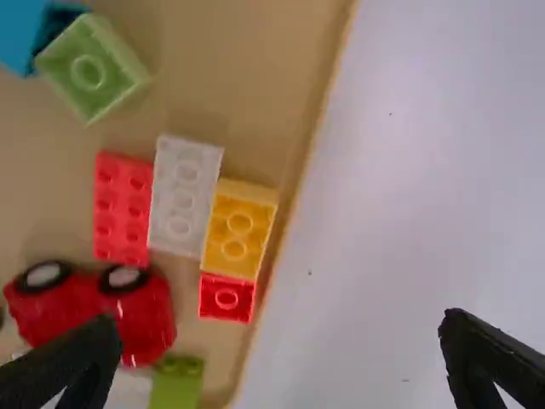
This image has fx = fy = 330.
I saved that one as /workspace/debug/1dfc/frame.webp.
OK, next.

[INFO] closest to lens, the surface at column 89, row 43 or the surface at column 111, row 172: The surface at column 89, row 43
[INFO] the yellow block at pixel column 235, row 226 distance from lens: 16.0 cm
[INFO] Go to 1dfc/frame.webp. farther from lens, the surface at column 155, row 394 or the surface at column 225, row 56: The surface at column 155, row 394
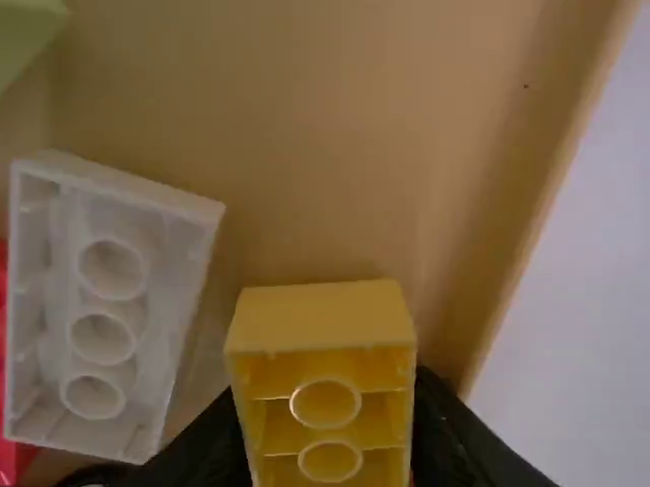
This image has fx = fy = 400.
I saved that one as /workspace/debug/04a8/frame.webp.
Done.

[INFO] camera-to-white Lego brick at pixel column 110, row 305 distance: 7.6 cm
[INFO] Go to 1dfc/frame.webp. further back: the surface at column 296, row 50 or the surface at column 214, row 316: The surface at column 214, row 316
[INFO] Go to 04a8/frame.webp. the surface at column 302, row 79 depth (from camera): 7.0 cm
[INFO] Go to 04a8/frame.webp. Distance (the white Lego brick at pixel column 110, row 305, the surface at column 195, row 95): 4.3 cm
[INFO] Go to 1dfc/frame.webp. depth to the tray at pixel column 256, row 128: 16.2 cm
